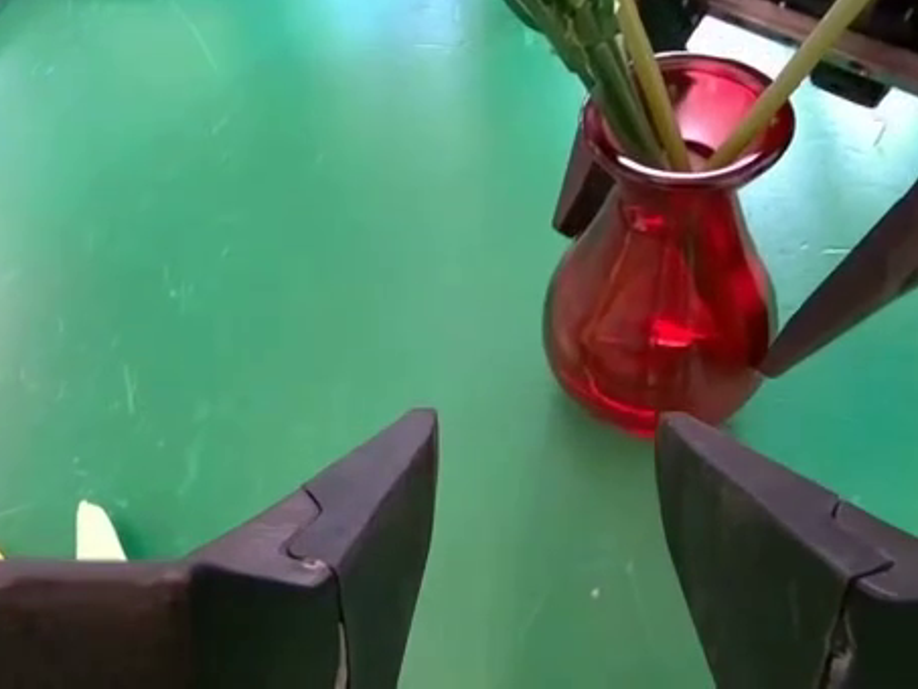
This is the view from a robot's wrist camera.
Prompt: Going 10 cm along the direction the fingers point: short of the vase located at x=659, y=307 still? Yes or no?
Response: no

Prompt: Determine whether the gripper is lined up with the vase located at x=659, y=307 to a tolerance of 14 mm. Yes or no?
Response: no

